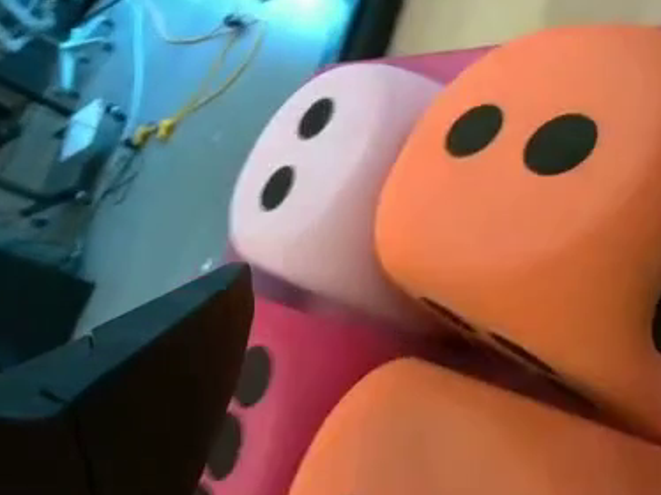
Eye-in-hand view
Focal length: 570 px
(1) Rotating the image by a half turn, which half holds the orange die at [433, 437], right or left?
Solution: left
(2) If the photo were a map with north at the top, would the orange die at [433, 437] be north of the dice at [594, 168]?
Solution: no
(3) If someone accidentally deleted half the image and the orange die at [433, 437] vanished, which half went, right or left?
Solution: right
(4) If objects in the photo were listed from top to bottom, which of the orange die at [433, 437] or the dice at [594, 168] would come later?
Solution: the orange die
